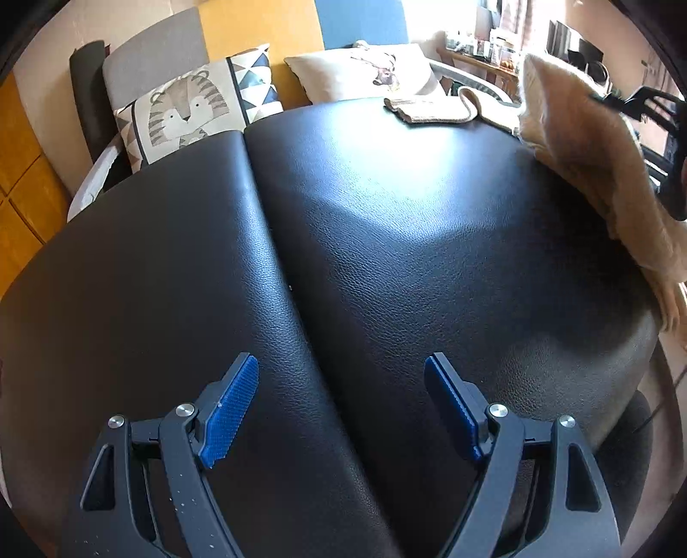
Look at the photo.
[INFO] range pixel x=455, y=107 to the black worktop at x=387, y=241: 32 cm.
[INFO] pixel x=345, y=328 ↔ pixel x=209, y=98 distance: 78 cm.
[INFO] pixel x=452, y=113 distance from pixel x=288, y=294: 37 cm.
